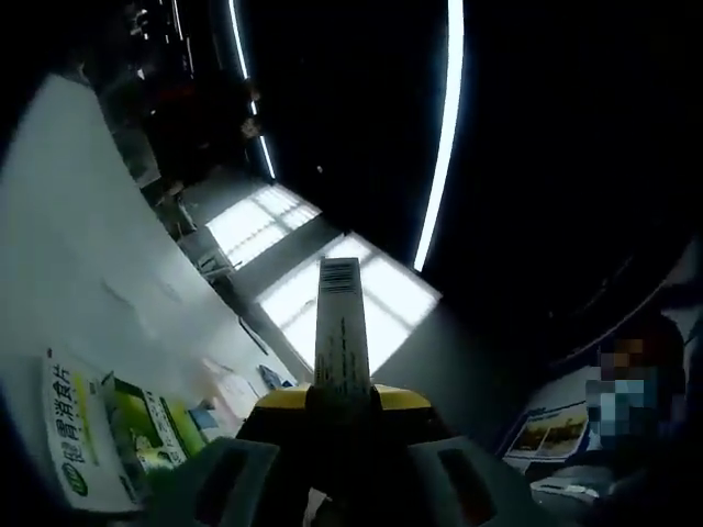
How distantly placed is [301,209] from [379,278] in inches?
73.70

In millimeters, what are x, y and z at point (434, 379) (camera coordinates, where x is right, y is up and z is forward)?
(866, -1019, 2057)

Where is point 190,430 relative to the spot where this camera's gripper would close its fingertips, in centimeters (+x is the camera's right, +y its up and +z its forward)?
(-16.4, -11.2, 3.7)

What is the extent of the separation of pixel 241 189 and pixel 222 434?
193.03 inches

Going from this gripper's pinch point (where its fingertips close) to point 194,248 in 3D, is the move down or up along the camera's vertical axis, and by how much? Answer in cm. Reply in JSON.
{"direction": "up", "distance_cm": 44.5}

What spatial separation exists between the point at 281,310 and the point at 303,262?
713 mm

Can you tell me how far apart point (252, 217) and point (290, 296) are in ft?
6.03

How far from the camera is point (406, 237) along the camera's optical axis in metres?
3.03

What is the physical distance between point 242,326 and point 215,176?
4850mm

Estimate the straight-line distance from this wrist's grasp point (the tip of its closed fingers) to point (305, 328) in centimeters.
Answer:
254.3

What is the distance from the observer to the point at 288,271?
2992mm

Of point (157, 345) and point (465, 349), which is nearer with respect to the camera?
point (157, 345)

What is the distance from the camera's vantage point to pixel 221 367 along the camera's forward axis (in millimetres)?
485

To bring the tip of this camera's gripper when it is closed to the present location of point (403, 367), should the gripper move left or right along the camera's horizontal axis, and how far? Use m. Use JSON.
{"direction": "right", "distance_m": 0.565}

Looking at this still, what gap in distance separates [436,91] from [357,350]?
234.7cm

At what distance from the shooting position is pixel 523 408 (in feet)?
4.83

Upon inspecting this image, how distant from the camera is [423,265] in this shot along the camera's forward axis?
100.05 inches

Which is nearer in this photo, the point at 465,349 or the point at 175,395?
the point at 175,395

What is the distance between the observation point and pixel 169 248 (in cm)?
73.1

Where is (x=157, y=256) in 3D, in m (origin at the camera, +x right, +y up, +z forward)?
(-0.576, 0.065, 0.523)

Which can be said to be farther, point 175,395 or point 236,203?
point 236,203

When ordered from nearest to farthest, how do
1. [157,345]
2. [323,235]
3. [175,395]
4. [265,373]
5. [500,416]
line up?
[175,395], [157,345], [265,373], [500,416], [323,235]

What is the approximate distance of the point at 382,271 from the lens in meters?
2.95

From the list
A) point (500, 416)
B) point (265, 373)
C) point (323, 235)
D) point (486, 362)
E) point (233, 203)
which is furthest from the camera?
point (233, 203)

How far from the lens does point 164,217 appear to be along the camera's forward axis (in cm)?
242.5

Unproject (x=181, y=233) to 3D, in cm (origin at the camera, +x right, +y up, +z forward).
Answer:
(-218.7, 58.6, 243.5)

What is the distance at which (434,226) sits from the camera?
206.5cm
